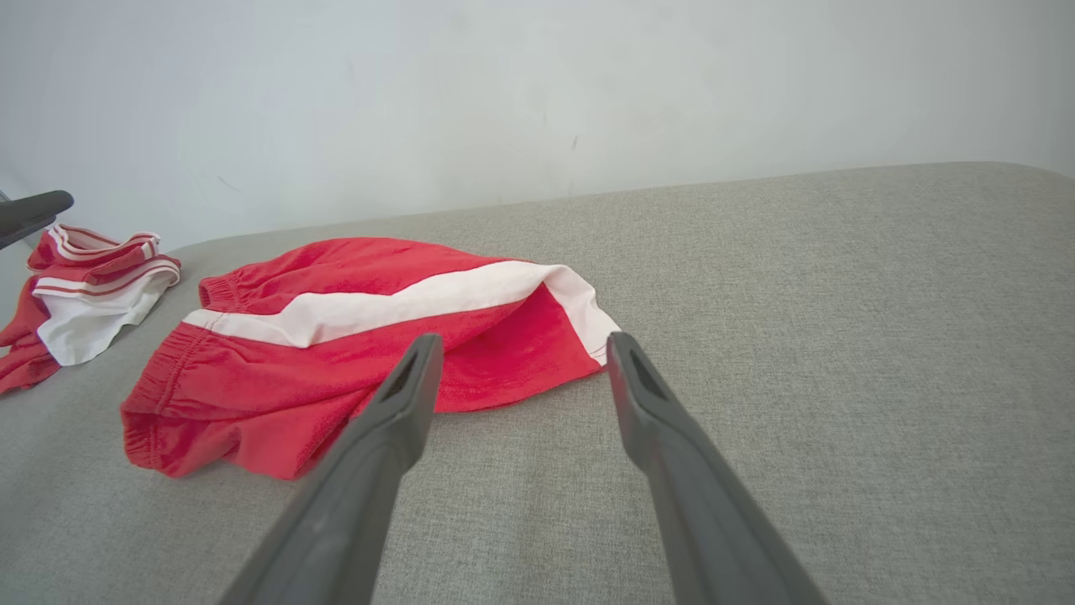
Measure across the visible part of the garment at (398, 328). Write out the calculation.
Actual span ≈ 26.5 cm
Endpoints: (123, 420), (571, 271)
Apparent span = √((571 - 123)² + (420 - 271)²) = 472 px
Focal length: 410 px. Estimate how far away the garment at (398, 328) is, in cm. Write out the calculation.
Depth = focal length · actual span / apparent span = 410 · 26.5 / 472 = 23.0 cm
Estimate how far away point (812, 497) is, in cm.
16.4
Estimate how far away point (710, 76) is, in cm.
44.4
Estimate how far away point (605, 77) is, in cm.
46.4
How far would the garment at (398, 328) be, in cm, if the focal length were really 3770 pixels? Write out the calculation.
Depth = focal length · actual span / apparent span = 3770 · 26.5 / 472 = 211.7 cm
